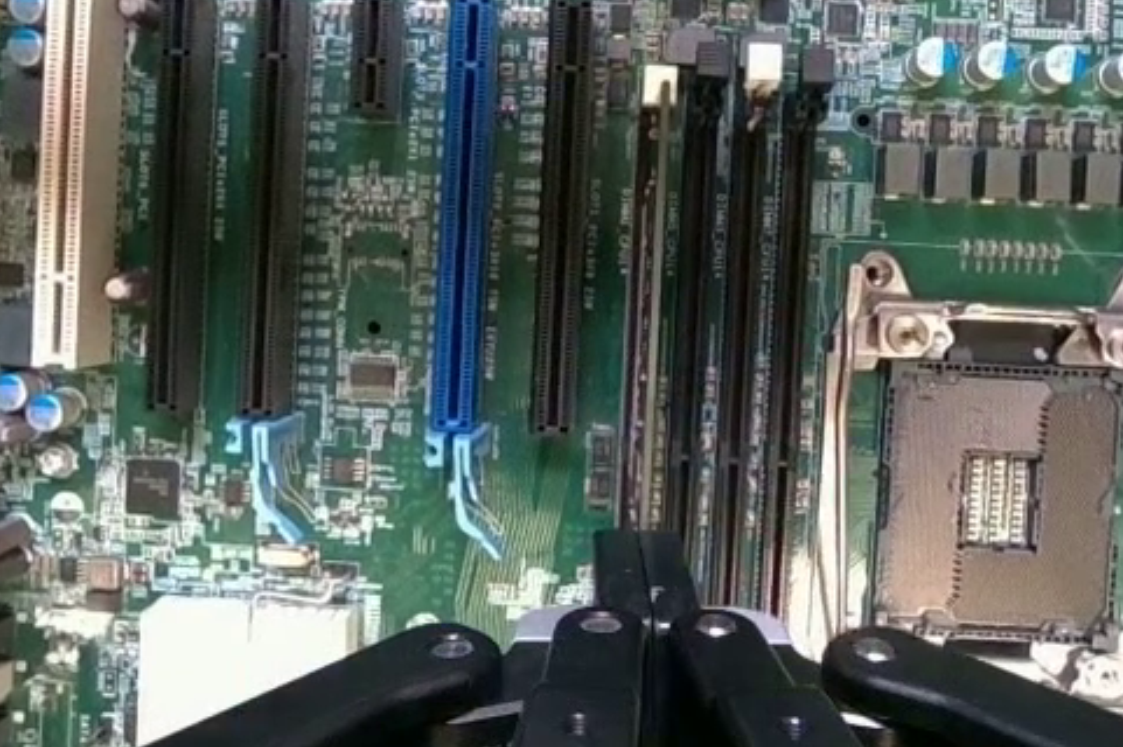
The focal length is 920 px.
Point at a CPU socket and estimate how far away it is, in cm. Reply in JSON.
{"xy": [998, 489], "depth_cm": 19.4}
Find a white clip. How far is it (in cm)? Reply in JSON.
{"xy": [657, 85], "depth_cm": 17.6}
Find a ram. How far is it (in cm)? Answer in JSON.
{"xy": [640, 309], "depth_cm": 19.5}
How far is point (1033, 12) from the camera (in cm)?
19.4
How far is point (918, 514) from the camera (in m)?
0.194
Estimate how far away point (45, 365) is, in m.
0.186
